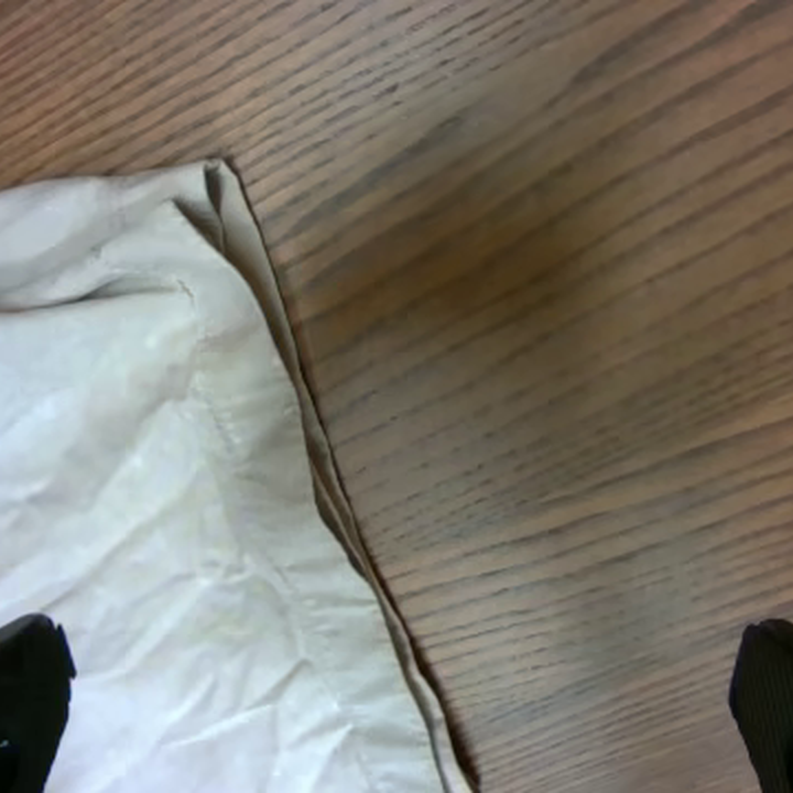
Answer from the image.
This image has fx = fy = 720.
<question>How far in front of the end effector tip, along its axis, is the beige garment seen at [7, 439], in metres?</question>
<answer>0.137</answer>
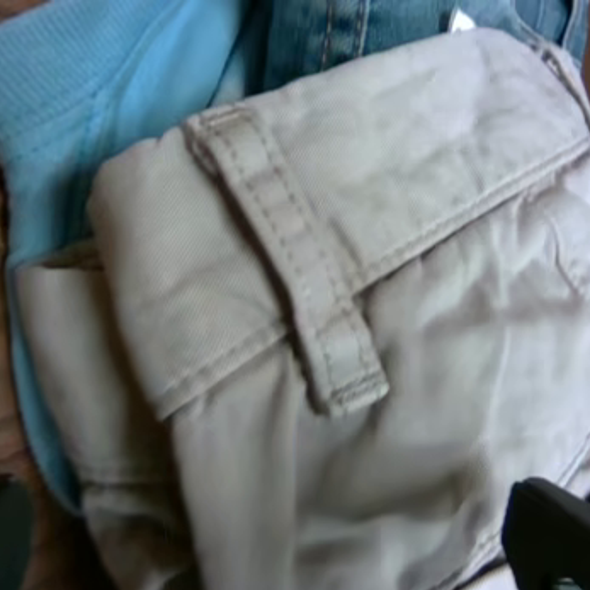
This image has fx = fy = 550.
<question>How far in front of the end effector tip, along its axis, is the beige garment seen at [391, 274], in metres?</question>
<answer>0.018</answer>
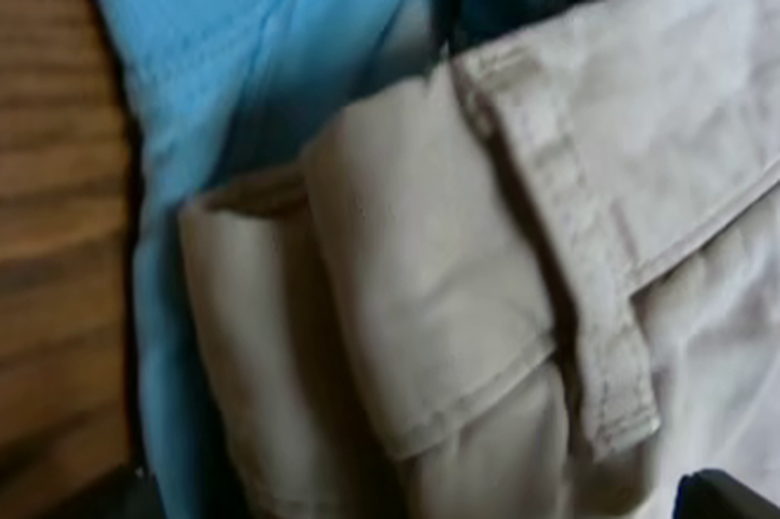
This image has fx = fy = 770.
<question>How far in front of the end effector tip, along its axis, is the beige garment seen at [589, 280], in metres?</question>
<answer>0.012</answer>
